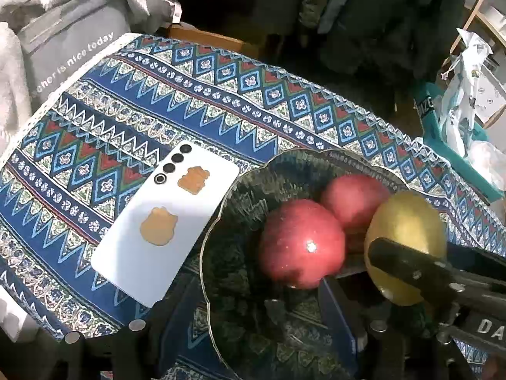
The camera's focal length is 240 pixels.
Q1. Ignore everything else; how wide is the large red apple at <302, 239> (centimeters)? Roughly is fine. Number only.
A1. 6

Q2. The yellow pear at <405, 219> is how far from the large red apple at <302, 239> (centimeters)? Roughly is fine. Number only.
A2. 7

